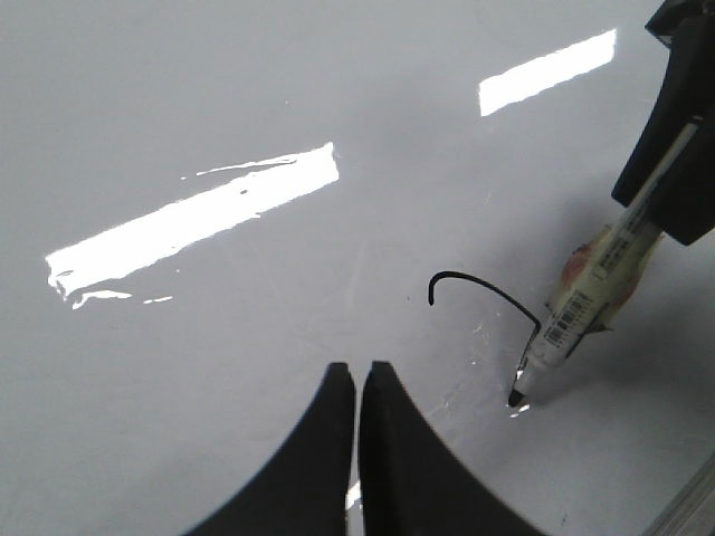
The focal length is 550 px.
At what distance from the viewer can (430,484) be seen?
0.071 metres

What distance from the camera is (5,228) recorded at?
0.201 meters

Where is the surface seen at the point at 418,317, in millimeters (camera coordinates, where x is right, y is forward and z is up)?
(26, 233, -30)

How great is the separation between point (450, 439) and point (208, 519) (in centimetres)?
16.8

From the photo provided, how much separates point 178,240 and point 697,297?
0.841 ft

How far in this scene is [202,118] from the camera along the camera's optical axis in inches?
9.66

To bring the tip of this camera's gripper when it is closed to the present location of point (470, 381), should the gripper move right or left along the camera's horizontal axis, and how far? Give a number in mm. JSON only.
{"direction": "right", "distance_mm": 47}

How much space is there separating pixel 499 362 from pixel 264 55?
0.601 feet

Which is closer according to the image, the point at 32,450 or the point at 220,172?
the point at 32,450

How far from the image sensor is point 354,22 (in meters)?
0.305

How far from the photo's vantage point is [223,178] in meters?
0.235

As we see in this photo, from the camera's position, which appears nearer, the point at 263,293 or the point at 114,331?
the point at 114,331

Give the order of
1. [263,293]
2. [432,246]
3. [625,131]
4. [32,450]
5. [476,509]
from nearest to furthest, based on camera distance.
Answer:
[476,509] → [32,450] → [263,293] → [432,246] → [625,131]

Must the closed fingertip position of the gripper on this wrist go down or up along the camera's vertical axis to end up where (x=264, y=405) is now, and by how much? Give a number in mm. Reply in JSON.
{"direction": "down", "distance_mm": 25}

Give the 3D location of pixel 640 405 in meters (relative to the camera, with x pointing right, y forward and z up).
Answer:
(0.126, 0.247, -0.071)

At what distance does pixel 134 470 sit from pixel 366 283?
109 mm

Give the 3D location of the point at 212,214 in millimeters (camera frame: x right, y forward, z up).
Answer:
(-59, 226, 13)

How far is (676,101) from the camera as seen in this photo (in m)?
0.209

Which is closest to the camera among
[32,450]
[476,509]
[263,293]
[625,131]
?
[476,509]

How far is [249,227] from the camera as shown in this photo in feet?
0.748

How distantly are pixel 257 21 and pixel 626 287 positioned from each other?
216mm

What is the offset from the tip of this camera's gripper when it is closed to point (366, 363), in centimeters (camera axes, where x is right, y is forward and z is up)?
(0.4, 10.2, -1.4)

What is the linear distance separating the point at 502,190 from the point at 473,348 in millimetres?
87

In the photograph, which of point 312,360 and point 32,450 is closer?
point 32,450

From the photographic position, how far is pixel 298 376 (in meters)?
0.208

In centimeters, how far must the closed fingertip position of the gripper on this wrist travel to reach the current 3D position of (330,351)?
10.0

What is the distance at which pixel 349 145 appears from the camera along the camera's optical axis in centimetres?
26.2
